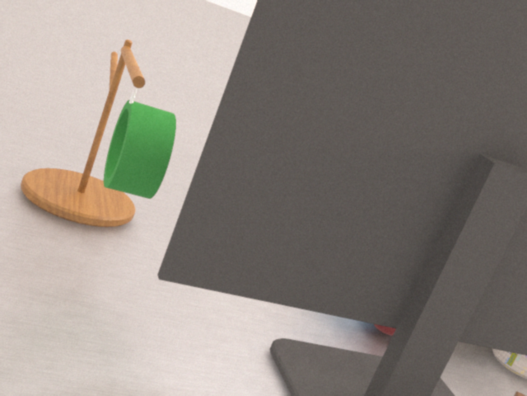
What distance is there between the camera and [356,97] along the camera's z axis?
0.62 meters

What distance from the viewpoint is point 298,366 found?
29.80 inches

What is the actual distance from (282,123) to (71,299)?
0.29m

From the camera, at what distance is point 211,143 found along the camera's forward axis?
0.60 m

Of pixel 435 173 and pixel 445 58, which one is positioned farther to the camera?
pixel 435 173

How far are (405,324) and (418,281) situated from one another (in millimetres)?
44

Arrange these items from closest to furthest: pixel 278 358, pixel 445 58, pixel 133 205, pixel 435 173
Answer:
pixel 445 58 < pixel 435 173 < pixel 278 358 < pixel 133 205

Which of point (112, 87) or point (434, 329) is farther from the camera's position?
point (112, 87)

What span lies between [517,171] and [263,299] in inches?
10.10

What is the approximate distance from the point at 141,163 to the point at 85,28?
1.66 metres

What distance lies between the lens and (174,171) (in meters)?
1.25

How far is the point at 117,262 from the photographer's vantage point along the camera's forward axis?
2.784 ft

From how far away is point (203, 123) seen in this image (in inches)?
65.59

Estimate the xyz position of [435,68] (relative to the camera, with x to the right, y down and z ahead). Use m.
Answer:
(0.146, -0.111, 0.631)

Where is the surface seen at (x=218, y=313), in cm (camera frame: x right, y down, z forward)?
(-5.0, 12.9, 82.3)

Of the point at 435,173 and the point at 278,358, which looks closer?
the point at 435,173

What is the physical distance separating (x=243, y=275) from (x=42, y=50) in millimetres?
1270

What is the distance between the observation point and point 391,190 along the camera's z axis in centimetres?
66.6

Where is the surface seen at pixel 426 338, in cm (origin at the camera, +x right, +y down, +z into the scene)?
(15.6, 13.5, 71.0)

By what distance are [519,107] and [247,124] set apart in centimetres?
25.4

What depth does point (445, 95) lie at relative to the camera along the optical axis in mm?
643

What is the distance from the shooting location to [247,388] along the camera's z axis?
70.1 cm

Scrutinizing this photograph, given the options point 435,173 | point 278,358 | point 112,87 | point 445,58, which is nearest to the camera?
point 445,58
